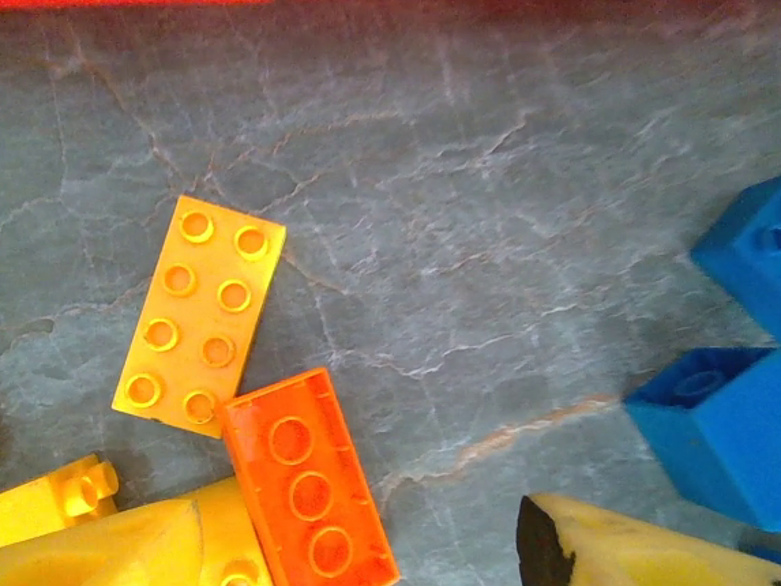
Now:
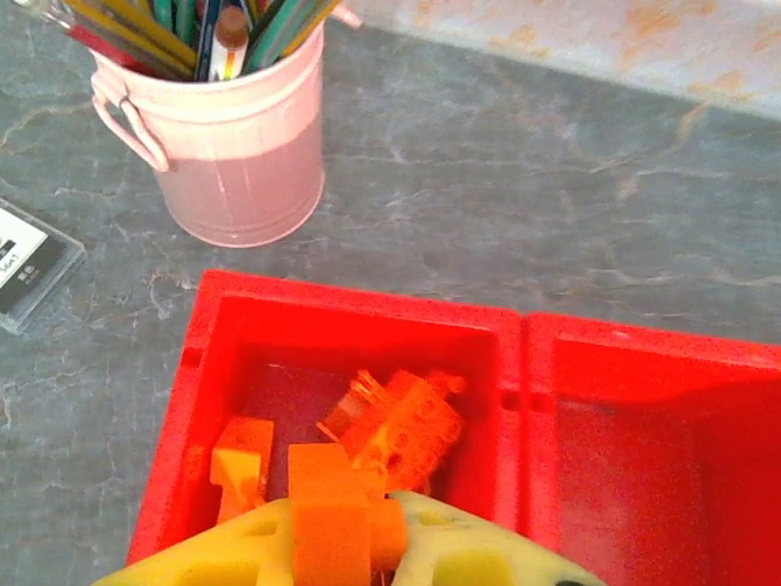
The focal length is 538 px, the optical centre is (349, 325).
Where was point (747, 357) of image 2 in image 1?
out of view
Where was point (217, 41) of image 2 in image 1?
out of view
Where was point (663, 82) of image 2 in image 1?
out of view
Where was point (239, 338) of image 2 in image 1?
out of view
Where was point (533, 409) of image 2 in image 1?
out of view
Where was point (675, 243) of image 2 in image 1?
out of view
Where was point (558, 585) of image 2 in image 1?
on the gripper
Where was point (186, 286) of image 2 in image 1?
out of view
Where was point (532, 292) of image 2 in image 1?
out of view
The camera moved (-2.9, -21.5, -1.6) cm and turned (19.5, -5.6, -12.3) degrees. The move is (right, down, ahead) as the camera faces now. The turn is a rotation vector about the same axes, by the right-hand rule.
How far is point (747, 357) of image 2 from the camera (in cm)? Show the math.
Match in image 1: out of view, so can't triangulate
Depth by eye ≈ 19.5 cm
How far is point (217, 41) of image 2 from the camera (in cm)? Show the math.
Match in image 1: out of view, so can't triangulate
Depth by eye ≈ 18.3 cm
